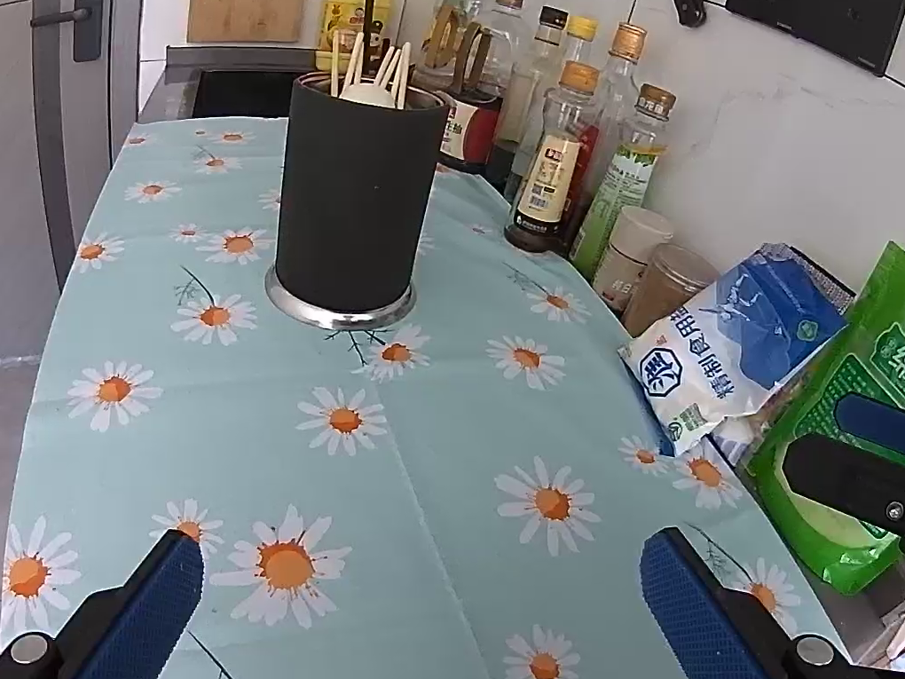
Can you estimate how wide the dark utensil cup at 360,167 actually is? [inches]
3.9 inches
